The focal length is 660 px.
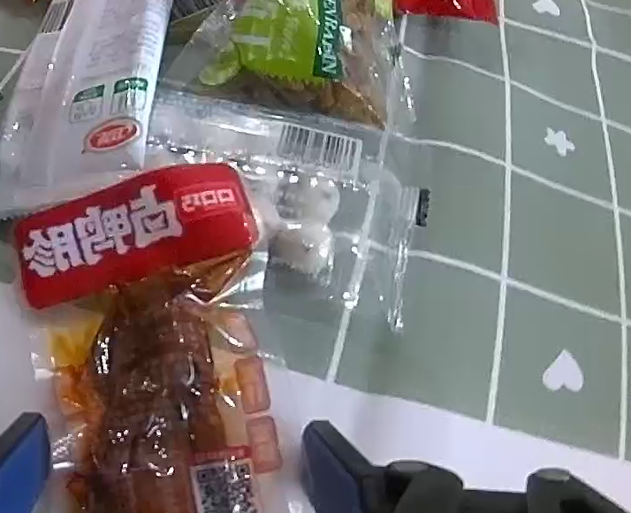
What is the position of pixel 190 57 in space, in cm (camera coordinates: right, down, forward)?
(-4.2, -7.0, 22.3)

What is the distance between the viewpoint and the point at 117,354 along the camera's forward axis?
0.485 ft

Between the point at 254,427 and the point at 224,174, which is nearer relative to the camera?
the point at 254,427

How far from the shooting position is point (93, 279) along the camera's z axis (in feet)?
0.557

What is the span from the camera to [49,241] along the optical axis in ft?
0.565

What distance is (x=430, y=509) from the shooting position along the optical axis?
0.273 feet

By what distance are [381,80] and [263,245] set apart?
7.7cm

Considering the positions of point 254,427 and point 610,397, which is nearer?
point 254,427

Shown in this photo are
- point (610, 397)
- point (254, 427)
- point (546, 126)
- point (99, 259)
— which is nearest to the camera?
point (254, 427)

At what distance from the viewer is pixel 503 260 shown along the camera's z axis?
0.213 meters

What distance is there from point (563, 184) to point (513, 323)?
0.224ft

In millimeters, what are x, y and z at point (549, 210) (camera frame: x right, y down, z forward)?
(85, -17, 229)

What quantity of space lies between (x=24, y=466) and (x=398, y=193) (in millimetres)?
139

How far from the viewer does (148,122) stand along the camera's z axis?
0.634 feet

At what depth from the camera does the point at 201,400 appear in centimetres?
14.1

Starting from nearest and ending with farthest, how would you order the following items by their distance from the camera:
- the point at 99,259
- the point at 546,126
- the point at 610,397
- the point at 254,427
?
the point at 254,427 → the point at 99,259 → the point at 610,397 → the point at 546,126

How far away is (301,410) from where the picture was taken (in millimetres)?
174

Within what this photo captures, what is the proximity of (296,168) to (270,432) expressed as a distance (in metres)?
0.086

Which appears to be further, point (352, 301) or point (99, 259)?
point (352, 301)

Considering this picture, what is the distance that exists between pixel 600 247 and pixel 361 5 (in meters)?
0.119

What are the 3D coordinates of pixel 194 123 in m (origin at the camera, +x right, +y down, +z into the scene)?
(-0.037, -0.042, 0.203)

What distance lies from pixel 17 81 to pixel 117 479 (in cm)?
15.3

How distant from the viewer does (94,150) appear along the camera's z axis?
187 millimetres
